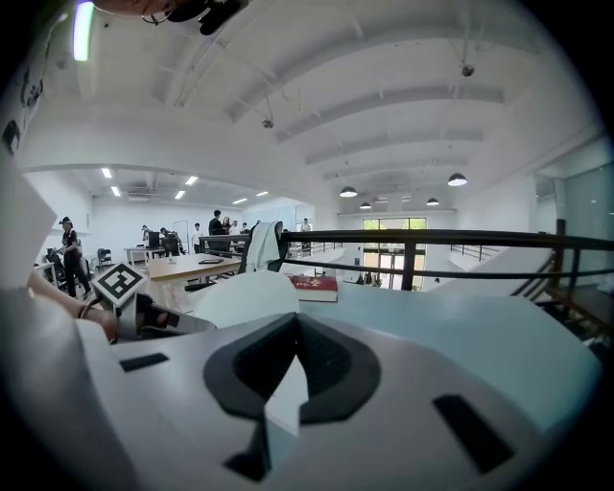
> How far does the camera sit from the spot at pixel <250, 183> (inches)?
About 128.7 inches.
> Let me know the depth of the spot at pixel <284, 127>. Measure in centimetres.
About 316.0 centimetres.
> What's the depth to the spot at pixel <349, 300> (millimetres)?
About 519 millimetres.
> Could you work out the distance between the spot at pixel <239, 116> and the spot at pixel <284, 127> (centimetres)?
About 124.0 centimetres.
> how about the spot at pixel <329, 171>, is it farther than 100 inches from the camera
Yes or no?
Yes.
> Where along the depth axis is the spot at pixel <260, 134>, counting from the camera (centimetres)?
About 320.4 centimetres.
